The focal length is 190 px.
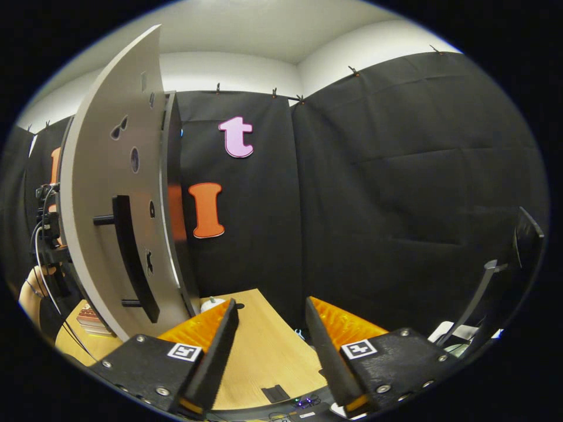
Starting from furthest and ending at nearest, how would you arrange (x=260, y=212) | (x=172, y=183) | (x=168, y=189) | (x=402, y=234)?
(x=260, y=212) > (x=402, y=234) > (x=172, y=183) > (x=168, y=189)

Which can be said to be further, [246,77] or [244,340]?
[246,77]

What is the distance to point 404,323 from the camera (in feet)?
1.844

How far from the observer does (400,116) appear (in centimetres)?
58.1

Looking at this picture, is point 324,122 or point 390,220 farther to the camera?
point 324,122

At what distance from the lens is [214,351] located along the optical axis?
7.0cm

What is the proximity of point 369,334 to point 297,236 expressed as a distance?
1215 mm

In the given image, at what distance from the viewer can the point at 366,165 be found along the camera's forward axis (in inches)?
32.26

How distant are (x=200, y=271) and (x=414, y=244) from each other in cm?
114.5

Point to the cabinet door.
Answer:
(111, 199)

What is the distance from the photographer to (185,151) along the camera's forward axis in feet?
3.133

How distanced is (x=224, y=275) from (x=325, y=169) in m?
0.989

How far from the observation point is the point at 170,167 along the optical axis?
1.603 ft

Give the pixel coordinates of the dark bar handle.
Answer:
(129, 258)

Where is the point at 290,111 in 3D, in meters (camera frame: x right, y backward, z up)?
(0.079, -1.256, 0.871)

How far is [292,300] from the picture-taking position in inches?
50.86

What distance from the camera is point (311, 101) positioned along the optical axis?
1.154m

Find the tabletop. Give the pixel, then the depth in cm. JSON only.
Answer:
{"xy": [267, 346], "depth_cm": 50.6}

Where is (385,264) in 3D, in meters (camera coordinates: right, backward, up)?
(0.478, -0.729, -0.271)

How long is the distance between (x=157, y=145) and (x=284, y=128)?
1.023m
